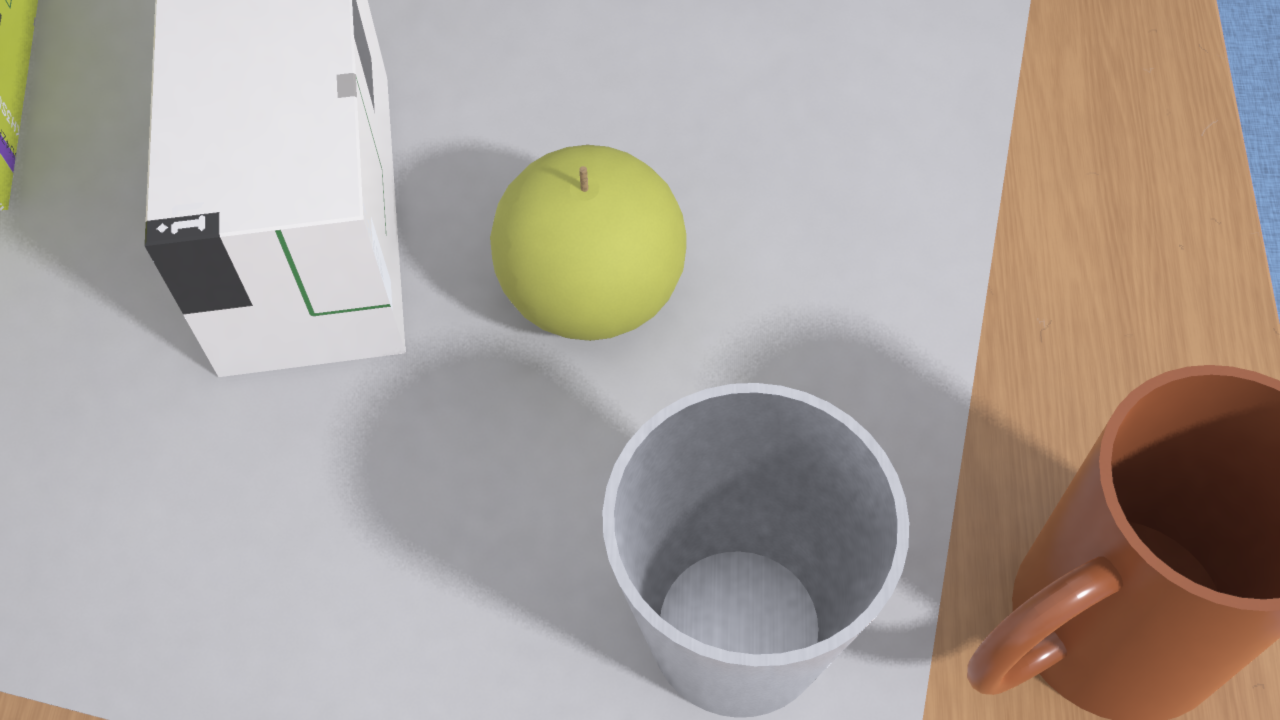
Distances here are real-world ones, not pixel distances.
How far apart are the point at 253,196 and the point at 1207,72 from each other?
373mm

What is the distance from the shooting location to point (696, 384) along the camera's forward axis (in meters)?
0.482

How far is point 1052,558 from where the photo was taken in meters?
0.395

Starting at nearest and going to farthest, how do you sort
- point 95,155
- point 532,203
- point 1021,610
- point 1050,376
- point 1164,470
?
point 1021,610
point 1164,470
point 532,203
point 1050,376
point 95,155

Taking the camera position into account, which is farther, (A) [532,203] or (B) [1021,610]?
(A) [532,203]

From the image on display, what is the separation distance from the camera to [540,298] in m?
0.452

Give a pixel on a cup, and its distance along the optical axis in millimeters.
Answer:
(753,541), 440 millimeters

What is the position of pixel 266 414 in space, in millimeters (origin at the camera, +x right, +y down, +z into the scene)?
(-129, 19, 478)

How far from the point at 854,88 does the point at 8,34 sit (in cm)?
33.3

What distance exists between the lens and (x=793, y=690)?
0.392m

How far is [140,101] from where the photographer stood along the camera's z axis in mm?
549

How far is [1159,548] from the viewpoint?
44.6cm

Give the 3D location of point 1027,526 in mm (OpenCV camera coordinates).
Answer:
(128, 55, 454)

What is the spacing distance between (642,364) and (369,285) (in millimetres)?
100

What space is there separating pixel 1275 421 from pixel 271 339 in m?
0.313

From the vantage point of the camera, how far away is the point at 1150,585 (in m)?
0.346

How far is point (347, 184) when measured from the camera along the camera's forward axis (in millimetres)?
424

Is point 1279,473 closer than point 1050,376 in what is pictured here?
Yes

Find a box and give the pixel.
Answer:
[274,181]
